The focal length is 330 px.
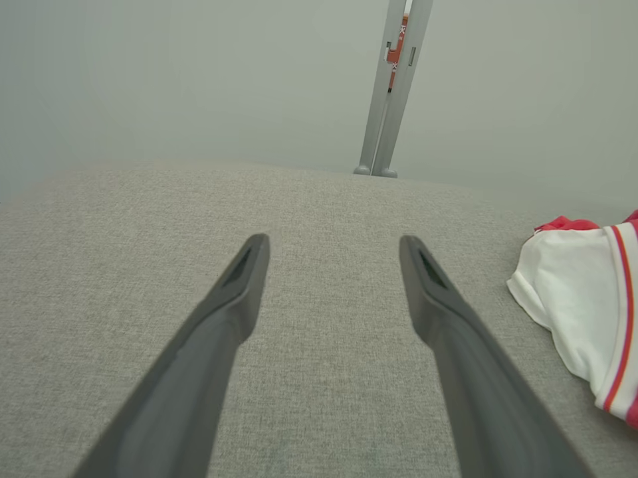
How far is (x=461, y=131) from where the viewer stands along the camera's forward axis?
71.9 cm

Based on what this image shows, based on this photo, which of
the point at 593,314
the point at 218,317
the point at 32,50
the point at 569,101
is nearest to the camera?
the point at 218,317

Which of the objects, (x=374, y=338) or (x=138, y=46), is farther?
(x=138, y=46)

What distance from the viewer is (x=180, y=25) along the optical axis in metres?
0.575

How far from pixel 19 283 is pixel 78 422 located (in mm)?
128

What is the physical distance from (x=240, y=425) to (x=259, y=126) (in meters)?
0.632

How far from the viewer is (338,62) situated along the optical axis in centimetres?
62.7

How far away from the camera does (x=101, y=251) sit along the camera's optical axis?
260mm

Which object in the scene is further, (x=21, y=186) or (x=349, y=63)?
(x=21, y=186)

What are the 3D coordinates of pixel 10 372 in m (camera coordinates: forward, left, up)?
(0.182, 0.176, -0.077)

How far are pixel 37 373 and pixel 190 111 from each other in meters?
0.607

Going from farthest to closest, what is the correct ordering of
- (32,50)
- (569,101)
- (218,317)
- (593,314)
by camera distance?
(569,101) → (32,50) → (593,314) → (218,317)

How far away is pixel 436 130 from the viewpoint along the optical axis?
2.349 ft

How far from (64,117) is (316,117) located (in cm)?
52.9

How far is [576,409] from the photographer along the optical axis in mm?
196

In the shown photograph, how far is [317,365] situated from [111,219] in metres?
0.231

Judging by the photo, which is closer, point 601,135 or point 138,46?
point 138,46

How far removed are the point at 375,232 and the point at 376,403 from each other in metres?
0.164

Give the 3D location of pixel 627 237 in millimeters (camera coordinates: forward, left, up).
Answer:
(223, -222, 1)

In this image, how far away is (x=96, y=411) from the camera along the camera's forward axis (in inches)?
6.75

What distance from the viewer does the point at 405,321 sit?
0.233m

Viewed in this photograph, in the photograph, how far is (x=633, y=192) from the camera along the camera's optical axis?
82.6cm

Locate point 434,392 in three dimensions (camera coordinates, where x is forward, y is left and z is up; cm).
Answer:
(19.6, -7.0, -9.3)
